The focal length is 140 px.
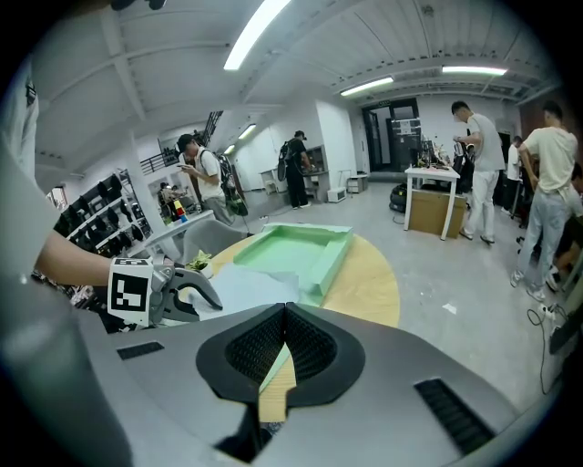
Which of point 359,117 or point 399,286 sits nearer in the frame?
point 399,286

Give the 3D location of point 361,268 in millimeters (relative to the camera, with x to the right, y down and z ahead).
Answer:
(163, 74, 292)

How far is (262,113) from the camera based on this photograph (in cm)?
336.0

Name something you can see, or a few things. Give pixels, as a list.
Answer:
- cardboard box [435, 211]

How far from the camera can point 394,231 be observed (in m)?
1.553

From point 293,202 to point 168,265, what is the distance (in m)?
3.172

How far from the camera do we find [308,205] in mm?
3271

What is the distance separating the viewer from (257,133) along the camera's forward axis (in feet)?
13.381

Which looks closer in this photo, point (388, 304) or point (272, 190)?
point (388, 304)

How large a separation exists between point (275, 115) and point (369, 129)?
309.7 centimetres

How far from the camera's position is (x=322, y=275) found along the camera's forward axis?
0.260 m

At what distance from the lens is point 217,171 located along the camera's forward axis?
131.8cm

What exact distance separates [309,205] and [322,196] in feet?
1.284

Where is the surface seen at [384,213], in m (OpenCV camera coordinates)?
(1.573, -0.371, 2.014)

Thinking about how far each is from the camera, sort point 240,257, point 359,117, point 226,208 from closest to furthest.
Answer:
point 240,257 → point 226,208 → point 359,117

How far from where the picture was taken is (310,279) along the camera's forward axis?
264 mm

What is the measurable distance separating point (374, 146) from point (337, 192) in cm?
298.4

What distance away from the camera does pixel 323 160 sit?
2880mm
